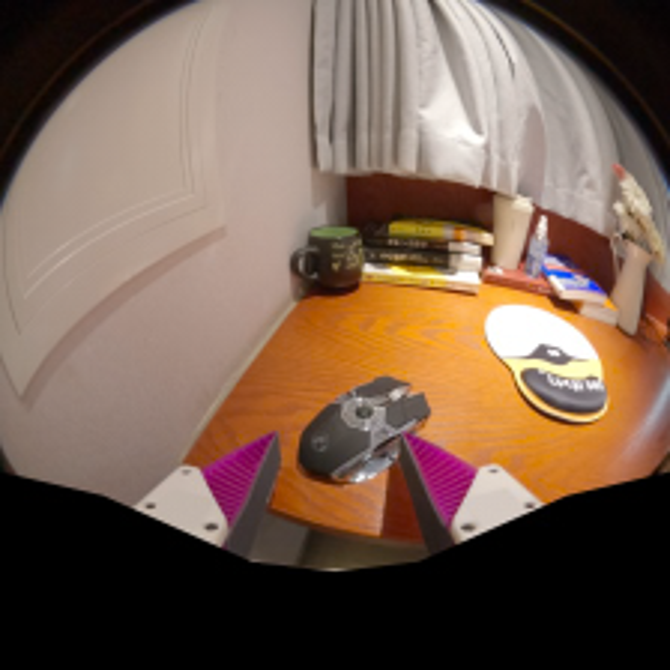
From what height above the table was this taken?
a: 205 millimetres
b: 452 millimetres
a

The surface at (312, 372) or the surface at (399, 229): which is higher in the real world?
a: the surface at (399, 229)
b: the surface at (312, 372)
a

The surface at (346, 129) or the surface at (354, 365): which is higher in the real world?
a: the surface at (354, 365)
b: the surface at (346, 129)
b

